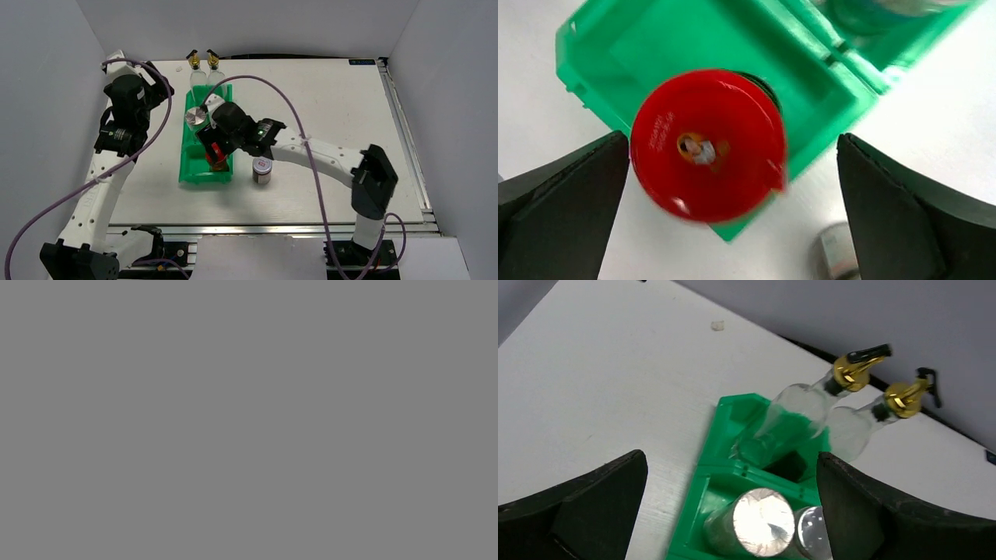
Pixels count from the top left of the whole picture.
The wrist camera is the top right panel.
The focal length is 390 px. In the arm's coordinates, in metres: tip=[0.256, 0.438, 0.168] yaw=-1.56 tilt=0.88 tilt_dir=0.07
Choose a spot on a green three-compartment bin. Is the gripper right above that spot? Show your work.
Green three-compartment bin: pixel (710, 3)
Spot straight below the gripper: (735, 139)
Error right in the image ≈ -0.032 m
Error up in the image ≈ 0.085 m
Image right, in the arm's axes = (cos(yaw), sin(yaw)) = (cos(-1.56), sin(-1.56)) = (0.011, -1.000)
Image up, in the arm's axes = (-sin(yaw), cos(yaw)) = (1.000, 0.011)
Move = error right × image right + error up × image up = -0.032 × (0.011, -1.000) + 0.085 × (1.000, 0.011) = (0.085, 0.033) m
Goal = tip + move = (0.256, 0.438) + (0.085, 0.033) = (0.341, 0.471) m
Length of the move = √(0.085² + 0.033²) = 0.091 m
Lined up (within 0.02 m)? 0.091 ≥ 0.02, so no
